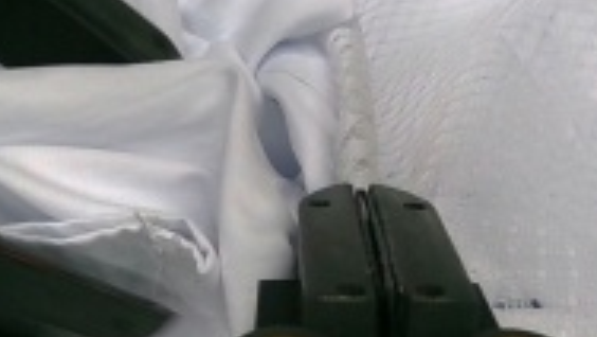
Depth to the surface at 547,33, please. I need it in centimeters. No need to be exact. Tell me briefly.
Looks like 26 centimeters.
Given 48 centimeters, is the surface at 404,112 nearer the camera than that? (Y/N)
Y
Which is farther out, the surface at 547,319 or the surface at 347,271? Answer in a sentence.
The surface at 547,319 is farther.
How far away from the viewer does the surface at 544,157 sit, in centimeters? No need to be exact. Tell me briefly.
Approximately 24 centimeters.
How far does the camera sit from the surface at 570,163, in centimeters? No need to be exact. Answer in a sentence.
The camera is 24 centimeters from the surface at 570,163.
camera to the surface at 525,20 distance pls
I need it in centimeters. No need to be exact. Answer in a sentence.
I'd say 26 centimeters.
